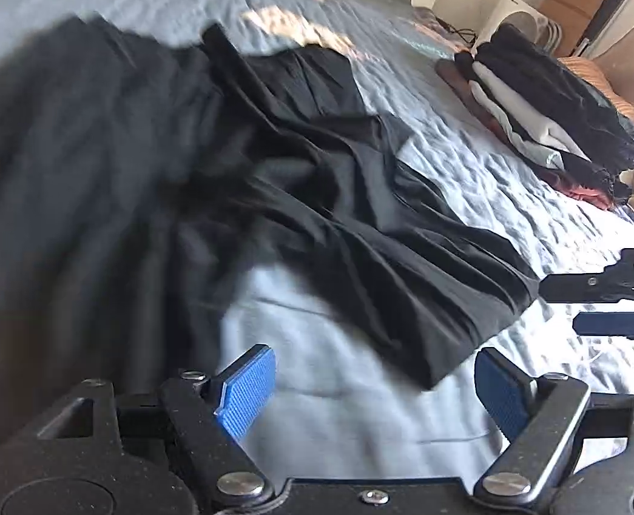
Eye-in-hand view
(1) How much distance separates the camera from point x=403, y=35?
Solution: 108.2 centimetres
(2) Is it point x=563, y=6 or point x=429, y=107 that's farther from the camera?
Solution: point x=563, y=6
(3) Which is nearer to us in this shot, point x=475, y=121 or point x=217, y=245?
Solution: point x=217, y=245
(4) Work out how much farther point x=192, y=27 lies from the camera than point x=373, y=212 does.
Solution: 22.2 centimetres
